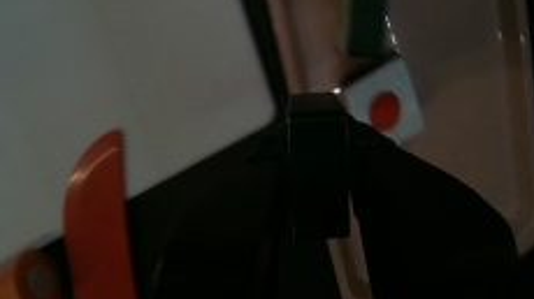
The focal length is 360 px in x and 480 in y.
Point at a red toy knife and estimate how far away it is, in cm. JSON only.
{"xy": [96, 223], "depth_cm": 22.8}
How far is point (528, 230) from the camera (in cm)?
25.0
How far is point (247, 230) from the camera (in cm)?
7.8
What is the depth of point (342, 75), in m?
0.224
